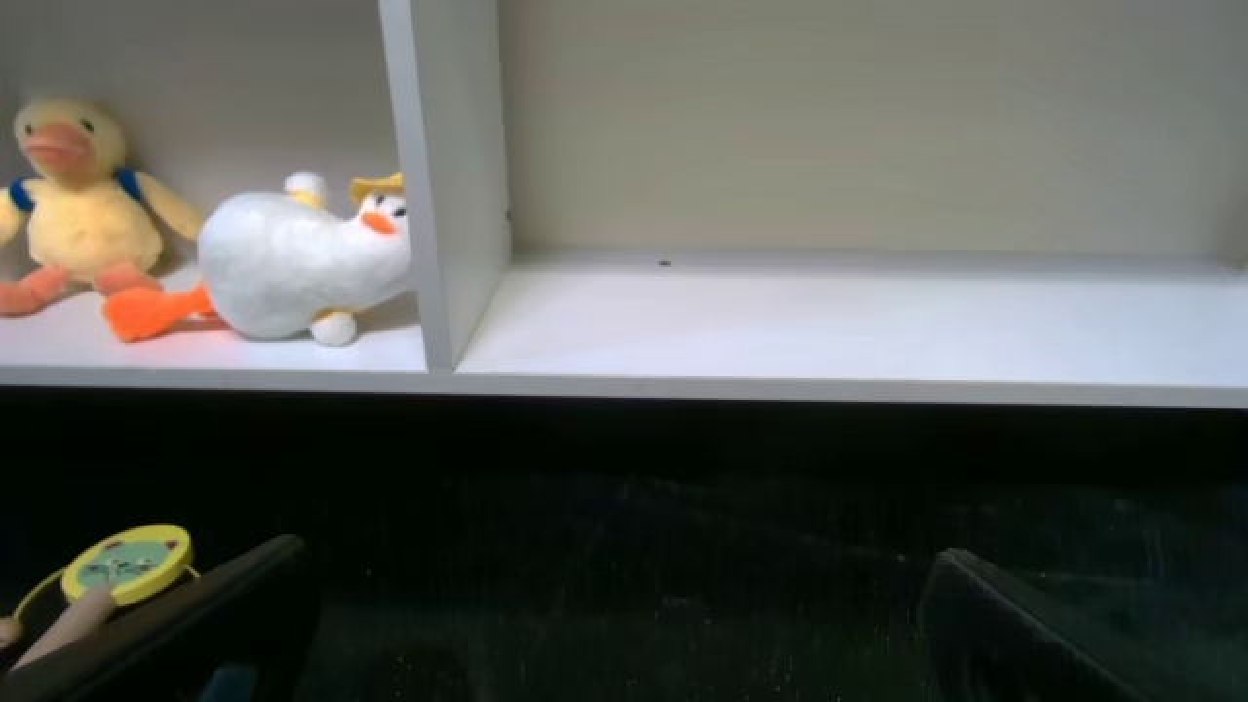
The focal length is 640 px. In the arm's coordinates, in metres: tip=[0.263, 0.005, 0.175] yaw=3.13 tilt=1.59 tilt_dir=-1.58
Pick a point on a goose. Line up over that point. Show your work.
Goose: pixel (293, 264)
Where the gripper would land: below the picture
Error right in the picture ≈ -0.168 m
Error up in the picture ≈ 0.226 m
Picture right, in the arm's axes = (cos(yaw), sin(yaw)) = (cos(3.13), sin(3.13)) = (-1.000, 0.012)
Picture up, in the arm's axes = (-sin(yaw), cos(yaw)) = (-0.012, -1.000)
Move = error right × picture right + error up × picture up = -0.168 × (-1.000, 0.012) + 0.226 × (-0.012, -1.000) = (0.165, -0.228) m
Target = tip + move = (0.263, 0.005) + (0.165, -0.228) = (0.428, -0.223) m
Distance to move = √(0.165² + (-0.228)²) = 0.281 m
Lined up to begin with (within 0.02 m)? 0.281 ≥ 0.02, so no
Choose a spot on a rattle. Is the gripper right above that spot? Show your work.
Rattle: pixel (121, 566)
Where the gripper would land: below the picture
Error right in the picture ≈ -0.239 m
Error up in the picture ≈ 0.140 m
Picture right, in the arm's axes = (cos(yaw), sin(yaw)) = (cos(3.13), sin(3.13)) = (-1.000, 0.012)
Picture up, in the arm's axes = (-sin(yaw), cos(yaw)) = (-0.012, -1.000)
Move = error right × picture right + error up × picture up = -0.239 × (-1.000, 0.012) + 0.140 × (-0.012, -1.000) = (0.237, -0.143) m
Target = tip + move = (0.263, 0.005) + (0.237, -0.143) = (0.500, -0.138) m
Distance to move = √(0.237² + (-0.143)²) = 0.277 m
Lined up (within 0.02 m)? 0.277 ≥ 0.02, so no
